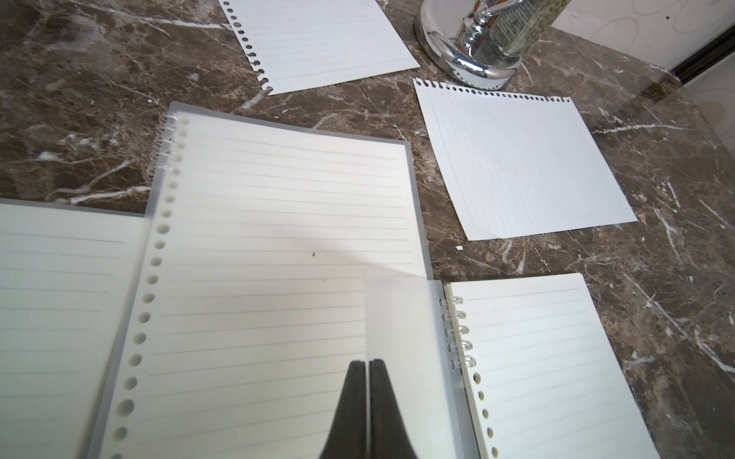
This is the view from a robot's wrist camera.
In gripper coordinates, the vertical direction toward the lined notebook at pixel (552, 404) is down.
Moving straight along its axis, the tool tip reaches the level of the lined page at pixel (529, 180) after 20.3 cm.
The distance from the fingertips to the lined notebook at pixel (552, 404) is 17.6 cm.
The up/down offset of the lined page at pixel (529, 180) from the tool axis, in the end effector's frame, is 0.7 cm up.
